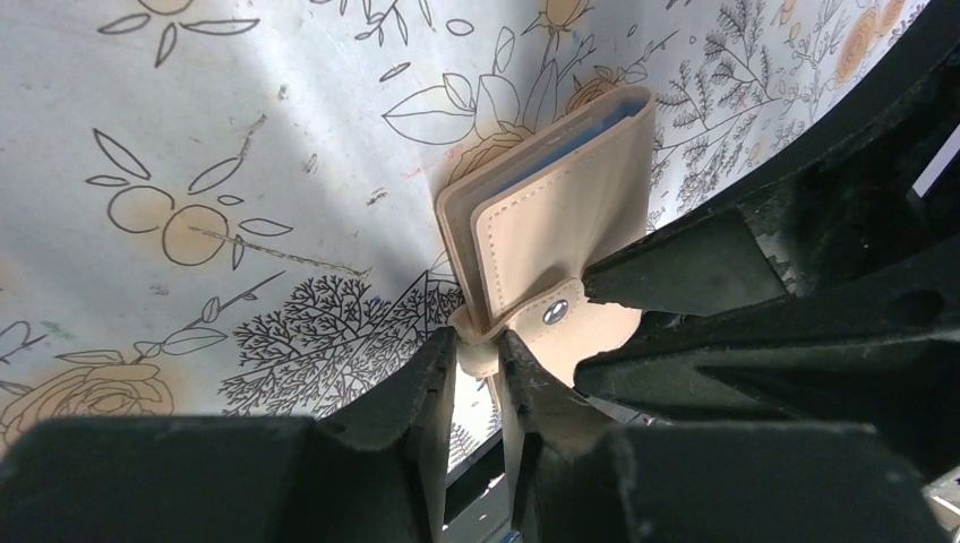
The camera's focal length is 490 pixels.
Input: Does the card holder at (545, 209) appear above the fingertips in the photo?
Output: Yes
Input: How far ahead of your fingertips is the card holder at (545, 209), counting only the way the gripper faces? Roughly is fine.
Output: About 0.02 meters
